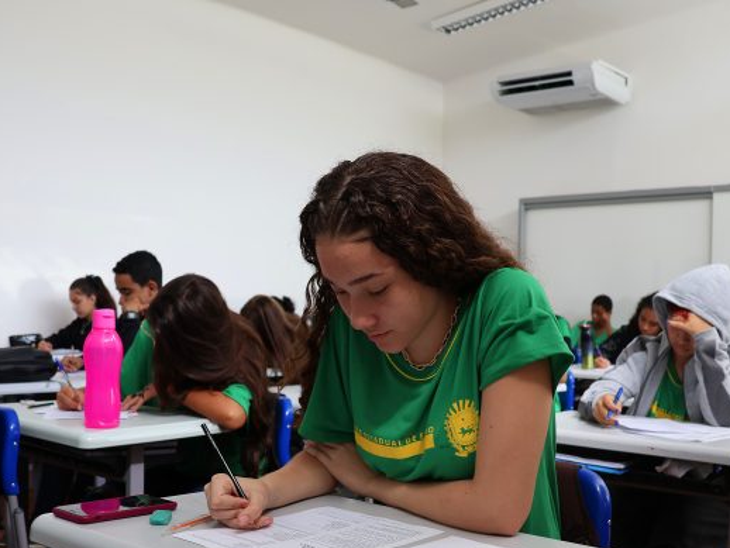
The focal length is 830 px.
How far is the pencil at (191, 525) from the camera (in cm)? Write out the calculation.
Edge pixels: (170, 530), (211, 517)
True span across the line of sight ≈ 5.8 cm
Apparent span = sqrt((211 - 170)^2 + (530 - 517)^2) = 43 px
Distance = focal length * true span / apparent span = 830 * 5.8 / 43 = 112.0 cm
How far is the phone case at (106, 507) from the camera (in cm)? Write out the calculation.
Edge pixels: (56, 517), (170, 500)
True span across the line of sight ≈ 15.8 cm
Apparent span = sqrt((170 - 56)^2 + (517 - 500)^2) = 115 px
Distance = focal length * true span / apparent span = 830 * 15.8 / 115 = 114.0 cm
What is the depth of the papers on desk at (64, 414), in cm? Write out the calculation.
Edge pixels: (31, 409), (130, 418)
True span across the line of sight ≈ 27.2 cm
Apparent span = sqrt((130 - 31)^2 + (418 - 409)^2) = 99 px
Distance = focal length * true span / apparent span = 830 * 27.2 / 99 = 228.0 cm
